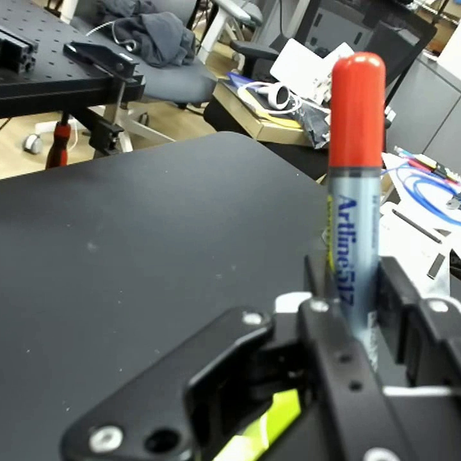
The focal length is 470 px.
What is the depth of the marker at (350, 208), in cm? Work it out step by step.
Actual span ≈ 1.7 cm
Endpoints: (327, 208), (379, 209)
Span in pixels = √((379 − 327)² + (209 − 208)²) = 52 px
Depth = focal length × actual span ÷ span in pixels = 470 × 1.7 ÷ 52 = 15.4 cm
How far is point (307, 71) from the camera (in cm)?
173.8
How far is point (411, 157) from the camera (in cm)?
116.9
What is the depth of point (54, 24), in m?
0.66
